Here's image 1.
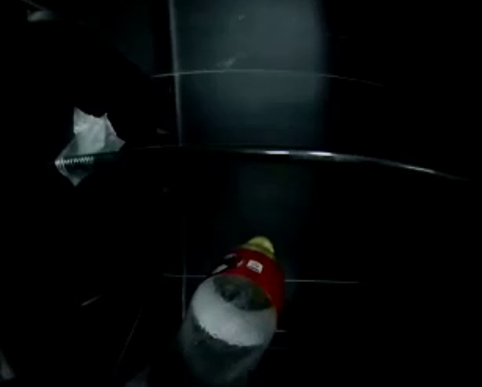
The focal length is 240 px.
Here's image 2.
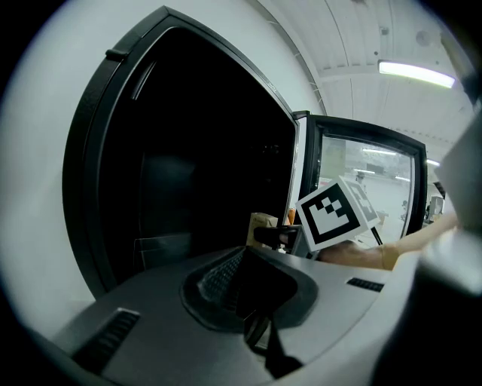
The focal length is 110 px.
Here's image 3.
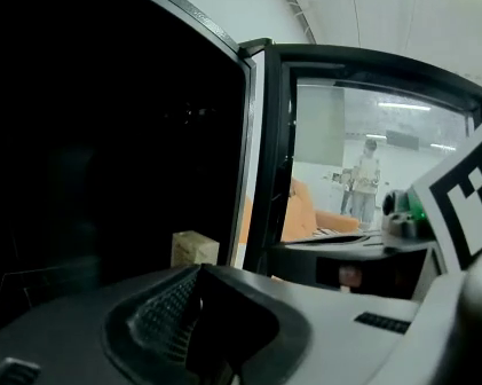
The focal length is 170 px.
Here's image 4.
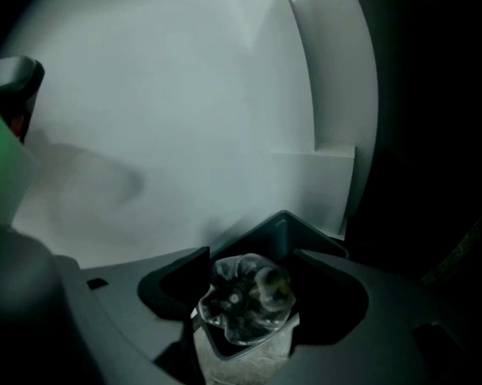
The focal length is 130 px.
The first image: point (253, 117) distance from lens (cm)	31.3
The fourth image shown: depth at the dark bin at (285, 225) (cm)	30.8
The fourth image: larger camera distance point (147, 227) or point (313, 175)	point (313, 175)
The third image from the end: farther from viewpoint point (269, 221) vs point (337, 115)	point (337, 115)
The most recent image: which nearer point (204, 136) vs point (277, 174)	point (204, 136)
